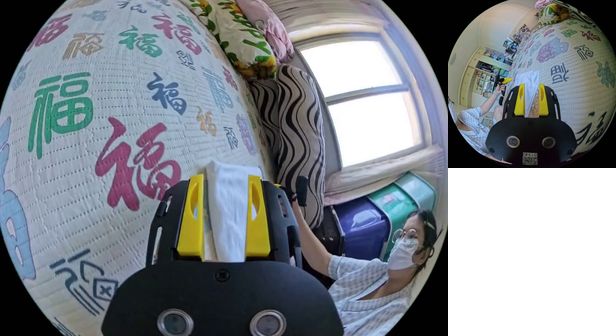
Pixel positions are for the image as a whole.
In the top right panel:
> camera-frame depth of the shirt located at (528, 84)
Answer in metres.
0.261 metres
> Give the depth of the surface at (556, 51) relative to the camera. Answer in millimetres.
172 millimetres
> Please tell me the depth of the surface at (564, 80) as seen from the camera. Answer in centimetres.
12.5 centimetres
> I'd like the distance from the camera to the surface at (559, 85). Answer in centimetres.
13.6 centimetres
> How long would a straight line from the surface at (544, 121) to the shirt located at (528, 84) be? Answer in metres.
0.223 metres
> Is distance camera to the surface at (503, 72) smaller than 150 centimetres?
no
